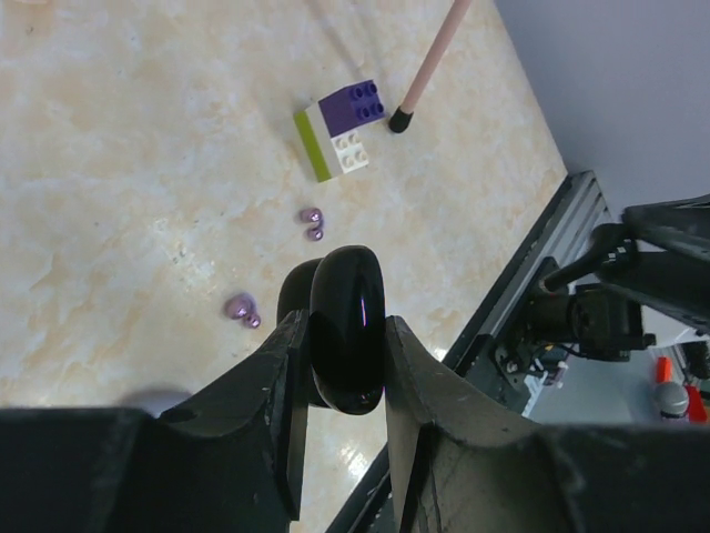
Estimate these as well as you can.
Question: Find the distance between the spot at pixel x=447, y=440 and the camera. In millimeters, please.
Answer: 61 mm

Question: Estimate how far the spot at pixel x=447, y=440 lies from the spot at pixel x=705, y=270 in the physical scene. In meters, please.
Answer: 0.136 m

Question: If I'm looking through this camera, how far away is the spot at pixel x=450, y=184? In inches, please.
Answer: 22.3 in

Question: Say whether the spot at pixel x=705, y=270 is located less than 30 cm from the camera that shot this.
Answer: Yes

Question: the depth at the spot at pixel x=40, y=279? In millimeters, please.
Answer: 297 mm

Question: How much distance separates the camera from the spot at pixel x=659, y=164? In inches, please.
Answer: 28.6 in

